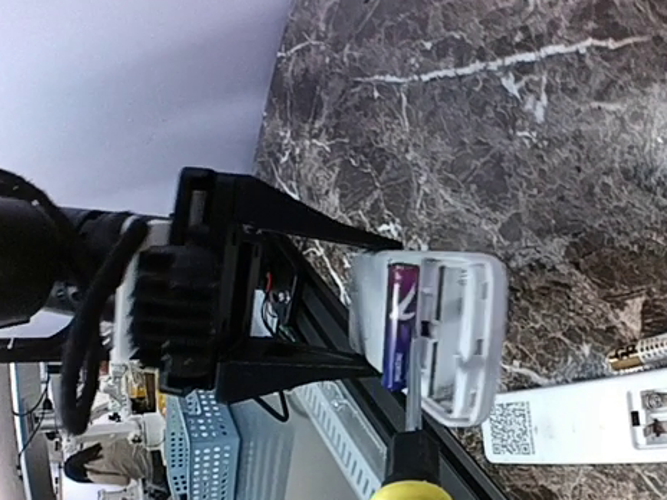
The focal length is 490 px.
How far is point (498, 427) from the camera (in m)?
0.235
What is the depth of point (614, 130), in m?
0.199
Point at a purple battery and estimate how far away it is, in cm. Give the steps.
Pixel: (403, 285)
Edge pixels: (396, 390), (404, 265)
Apparent size = sqrt((404 - 396)**2 + (390 - 265)**2) = 125 px
True size ~ 4.4 cm
Distance from the camera = focal length * true size / apparent size = 490 * 4.4 / 125 = 17.2 cm
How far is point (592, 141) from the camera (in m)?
0.210
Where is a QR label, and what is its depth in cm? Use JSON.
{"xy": [509, 421], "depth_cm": 23.0}
